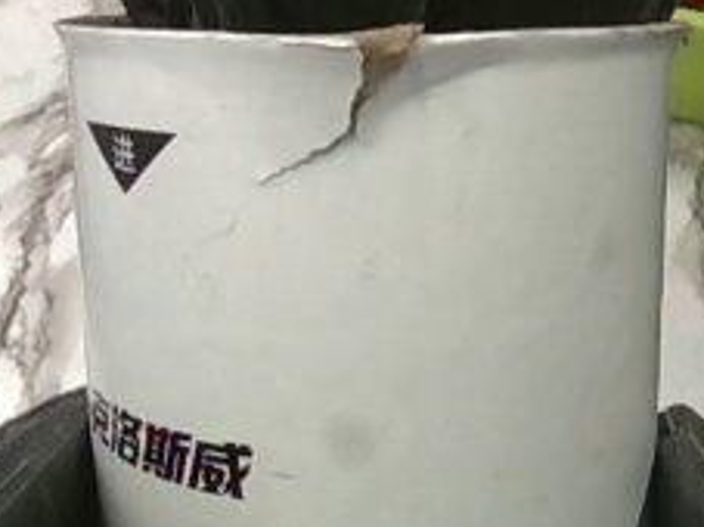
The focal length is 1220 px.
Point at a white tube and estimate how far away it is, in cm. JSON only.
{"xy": [373, 252], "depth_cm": 10.2}
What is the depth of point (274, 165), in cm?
10.0
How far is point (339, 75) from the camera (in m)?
0.097
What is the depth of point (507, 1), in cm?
11.7
